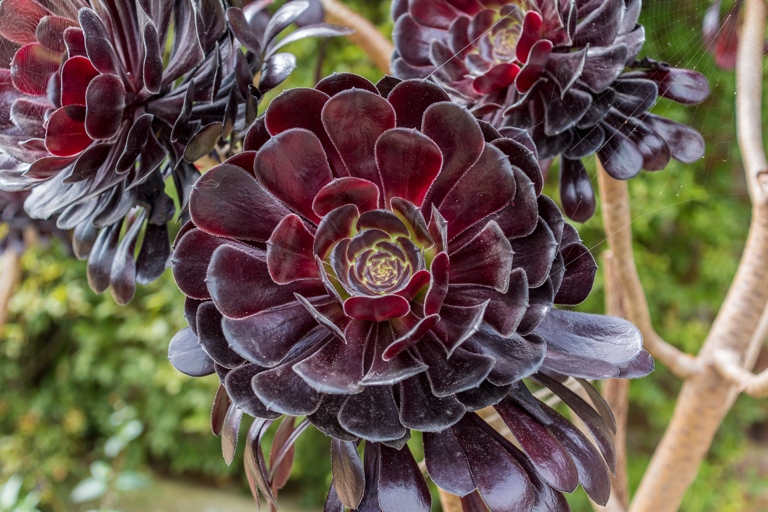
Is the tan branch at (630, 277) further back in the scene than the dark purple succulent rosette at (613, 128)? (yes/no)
yes
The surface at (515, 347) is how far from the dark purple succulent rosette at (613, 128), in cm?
14.6 cm
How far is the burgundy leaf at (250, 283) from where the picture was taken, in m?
0.325 m
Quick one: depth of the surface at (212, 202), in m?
0.324 m
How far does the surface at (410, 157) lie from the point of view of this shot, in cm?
32.4 cm
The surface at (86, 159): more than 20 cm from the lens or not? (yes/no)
yes
